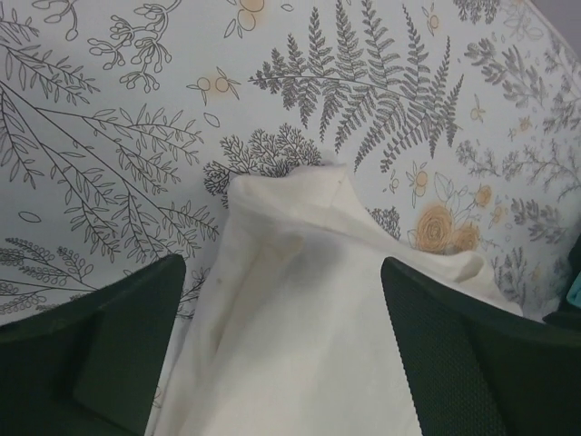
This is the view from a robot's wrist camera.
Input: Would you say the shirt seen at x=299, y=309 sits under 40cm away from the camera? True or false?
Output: True
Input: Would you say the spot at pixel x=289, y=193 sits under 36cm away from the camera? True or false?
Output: True
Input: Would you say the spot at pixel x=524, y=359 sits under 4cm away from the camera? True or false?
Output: False
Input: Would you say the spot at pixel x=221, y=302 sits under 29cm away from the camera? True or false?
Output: True
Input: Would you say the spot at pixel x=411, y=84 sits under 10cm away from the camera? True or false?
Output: False
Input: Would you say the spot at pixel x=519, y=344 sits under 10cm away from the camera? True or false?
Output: True
